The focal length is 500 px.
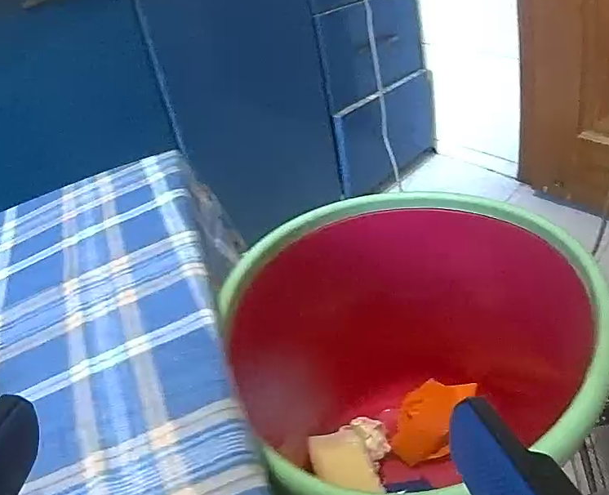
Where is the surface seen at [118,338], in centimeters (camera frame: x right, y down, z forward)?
(-10.8, 5.4, 27.7)

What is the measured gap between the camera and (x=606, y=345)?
22.3 centimetres

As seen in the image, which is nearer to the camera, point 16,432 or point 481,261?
point 16,432

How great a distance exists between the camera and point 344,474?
412 mm

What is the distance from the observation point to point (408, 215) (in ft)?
1.244

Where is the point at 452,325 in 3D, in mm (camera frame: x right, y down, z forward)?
(133, 68, 432)

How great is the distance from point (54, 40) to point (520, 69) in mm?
992

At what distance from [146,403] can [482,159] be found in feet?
4.311

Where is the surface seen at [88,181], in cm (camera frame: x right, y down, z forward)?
(-21.2, -6.6, 46.0)

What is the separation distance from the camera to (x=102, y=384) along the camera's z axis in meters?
0.250

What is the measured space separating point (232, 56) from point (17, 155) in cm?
43.1

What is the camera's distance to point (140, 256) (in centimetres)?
34.1

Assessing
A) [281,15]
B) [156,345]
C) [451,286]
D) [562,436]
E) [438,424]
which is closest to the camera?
[562,436]

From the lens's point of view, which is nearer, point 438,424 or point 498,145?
point 438,424

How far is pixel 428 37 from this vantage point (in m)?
1.257

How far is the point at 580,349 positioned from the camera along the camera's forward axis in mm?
272

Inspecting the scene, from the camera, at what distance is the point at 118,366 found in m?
0.258

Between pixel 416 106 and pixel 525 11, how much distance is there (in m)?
0.442

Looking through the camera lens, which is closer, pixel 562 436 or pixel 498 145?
pixel 562 436

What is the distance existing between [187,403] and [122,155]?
2.194 feet

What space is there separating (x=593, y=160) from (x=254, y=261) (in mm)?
1031

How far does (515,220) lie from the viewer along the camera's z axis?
0.334 meters

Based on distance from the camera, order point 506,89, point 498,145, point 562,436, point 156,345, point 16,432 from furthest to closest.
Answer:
point 498,145, point 506,89, point 156,345, point 562,436, point 16,432
